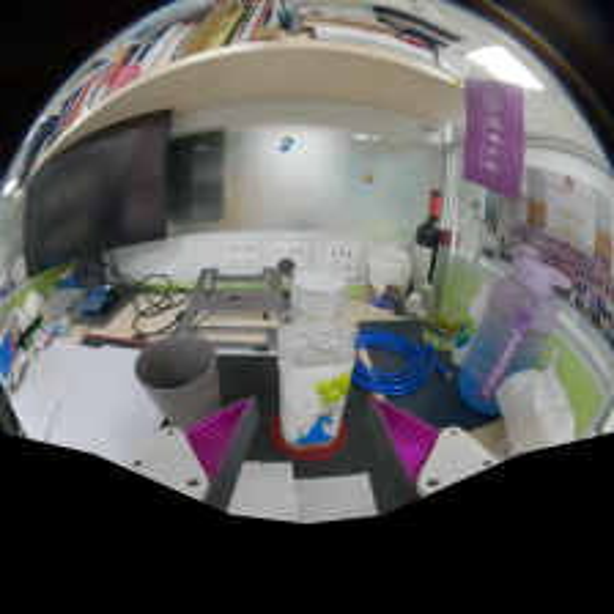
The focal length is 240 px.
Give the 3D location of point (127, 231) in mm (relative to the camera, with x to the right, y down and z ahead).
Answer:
(-419, -171, 413)

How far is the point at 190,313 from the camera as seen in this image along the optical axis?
16.11 inches

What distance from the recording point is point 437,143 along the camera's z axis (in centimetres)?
41.9

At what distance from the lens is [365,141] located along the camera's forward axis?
44.2cm

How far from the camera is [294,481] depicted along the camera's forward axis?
0.616 feet

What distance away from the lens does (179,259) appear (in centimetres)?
52.3

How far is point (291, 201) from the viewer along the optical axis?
0.511m

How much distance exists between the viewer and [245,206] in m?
0.510

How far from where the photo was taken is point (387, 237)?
55.5 cm

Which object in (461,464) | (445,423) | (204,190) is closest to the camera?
(461,464)

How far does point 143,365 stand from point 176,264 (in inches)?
16.18

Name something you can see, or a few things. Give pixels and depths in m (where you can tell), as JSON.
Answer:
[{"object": "shelf", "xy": [275, 83]}, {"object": "grey cup", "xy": [179, 376], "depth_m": 0.240}, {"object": "white cup", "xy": [390, 269], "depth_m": 0.452}, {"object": "monitor", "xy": [105, 193]}, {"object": "clear plastic bottle", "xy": [316, 352]}, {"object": "purple-tinted bottle", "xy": [502, 330], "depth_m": 0.207}]

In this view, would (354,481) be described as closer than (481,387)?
Yes

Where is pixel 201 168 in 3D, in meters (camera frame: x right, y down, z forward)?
(-0.250, -0.321, 0.451)

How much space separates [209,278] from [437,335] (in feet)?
1.560

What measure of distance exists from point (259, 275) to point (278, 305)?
96 mm

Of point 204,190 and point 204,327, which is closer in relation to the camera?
point 204,327

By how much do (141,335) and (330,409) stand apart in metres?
0.387
